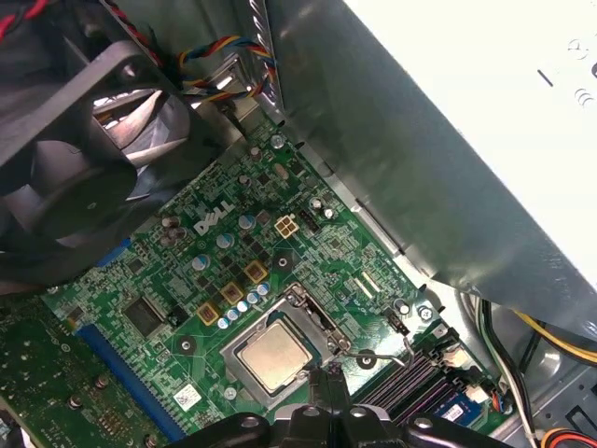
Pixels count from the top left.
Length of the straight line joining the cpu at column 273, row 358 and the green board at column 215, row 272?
6.0cm.
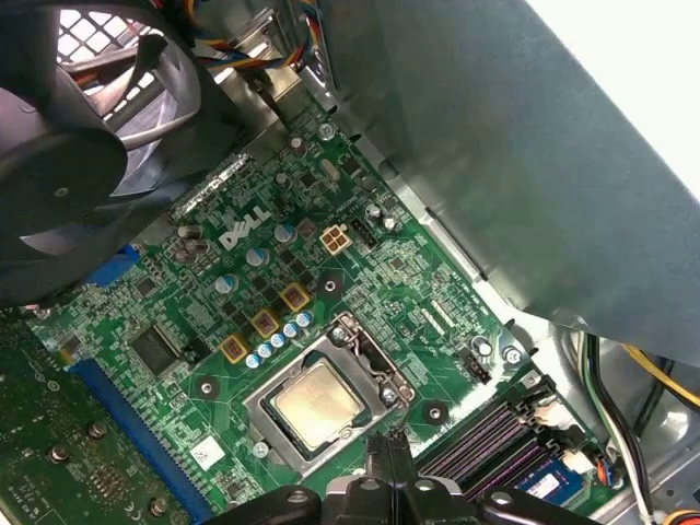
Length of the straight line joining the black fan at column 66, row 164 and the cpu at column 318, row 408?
14.0cm.
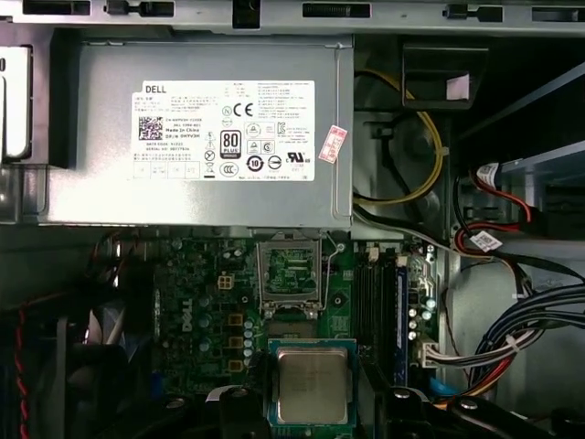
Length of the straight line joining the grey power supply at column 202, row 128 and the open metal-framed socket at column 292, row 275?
16.7cm.
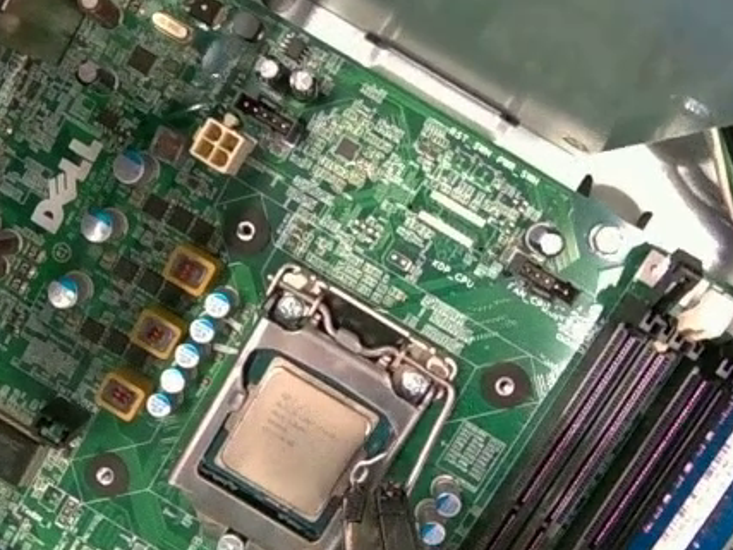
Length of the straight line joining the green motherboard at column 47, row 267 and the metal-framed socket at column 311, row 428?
8.0cm.
